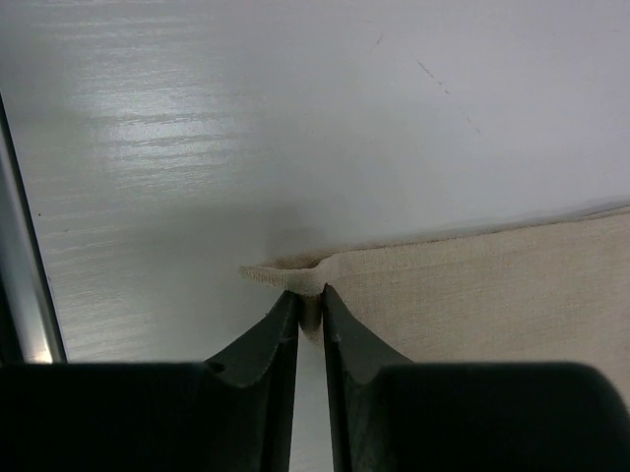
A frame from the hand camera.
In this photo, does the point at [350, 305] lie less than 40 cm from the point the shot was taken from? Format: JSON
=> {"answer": true}
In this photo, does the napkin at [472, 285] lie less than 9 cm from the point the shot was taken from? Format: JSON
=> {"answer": false}
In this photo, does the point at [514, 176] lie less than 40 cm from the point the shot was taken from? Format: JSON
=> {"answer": true}
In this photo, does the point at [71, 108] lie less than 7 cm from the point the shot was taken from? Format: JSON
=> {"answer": false}
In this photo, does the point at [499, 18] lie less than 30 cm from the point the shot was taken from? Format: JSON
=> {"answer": true}
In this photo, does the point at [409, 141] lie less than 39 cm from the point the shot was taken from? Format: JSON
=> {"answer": true}
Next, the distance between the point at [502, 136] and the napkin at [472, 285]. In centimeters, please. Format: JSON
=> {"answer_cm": 7.0}
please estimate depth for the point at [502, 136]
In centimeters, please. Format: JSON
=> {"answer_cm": 17.5}
